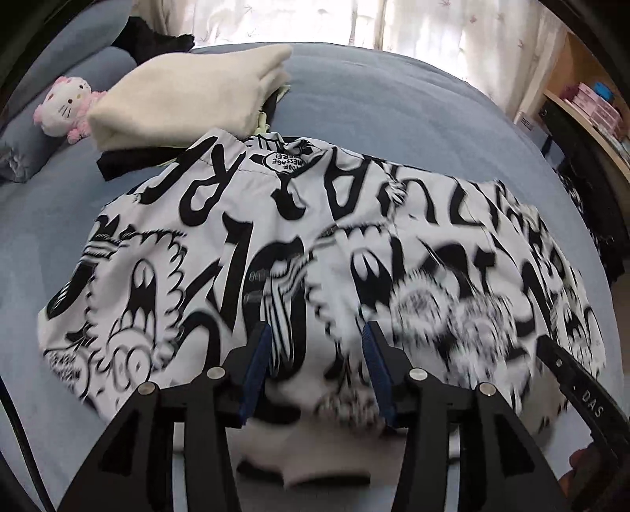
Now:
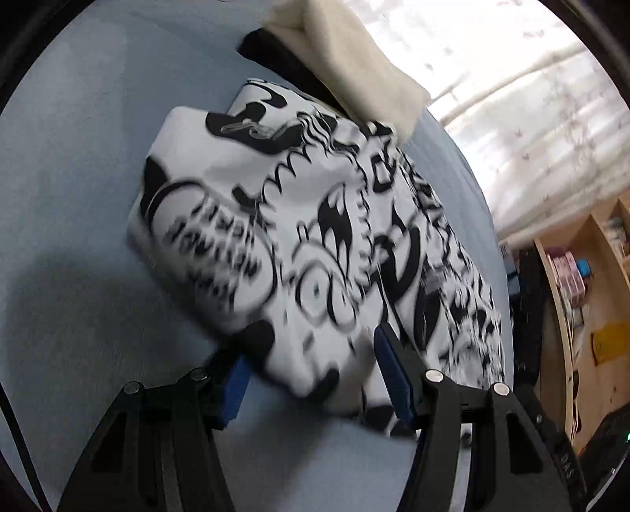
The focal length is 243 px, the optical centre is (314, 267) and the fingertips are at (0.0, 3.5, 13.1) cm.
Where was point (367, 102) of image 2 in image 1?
[192, 129]
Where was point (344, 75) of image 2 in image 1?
[159, 130]
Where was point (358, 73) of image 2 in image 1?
[169, 117]
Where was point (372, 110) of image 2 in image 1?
[199, 131]
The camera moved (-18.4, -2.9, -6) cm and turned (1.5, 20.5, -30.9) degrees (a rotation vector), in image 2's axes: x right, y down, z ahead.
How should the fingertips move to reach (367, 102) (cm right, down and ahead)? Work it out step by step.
Match in image 1: (192, 129)
Lens distortion: too large to triangulate
Depth by eye ≈ 22.5 cm
Right of the camera ≈ 6.1 cm
Down from the camera ≈ -18.8 cm
From the fingertips = (right, down, depth) - fingertips = (6.1, -18.8, 22.5) - (0.0, 3.5, 13.1) = (6.1, -22.3, 9.4) cm
Would closing now pinch that exact spot? no
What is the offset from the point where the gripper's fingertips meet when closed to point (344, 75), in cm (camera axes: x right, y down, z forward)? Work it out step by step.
Match in image 1: (159, 130)
Lens distortion: too large to triangulate
Depth by eye ≈ 20.2 cm
Right of the camera ≈ 3.4 cm
Down from the camera ≈ -21.0 cm
From the fingertips = (right, down, depth) - fingertips = (3.4, -21.0, 20.2) - (0.0, 3.5, 13.1) = (3.4, -24.5, 7.1) cm
Would closing now pinch that exact spot? no
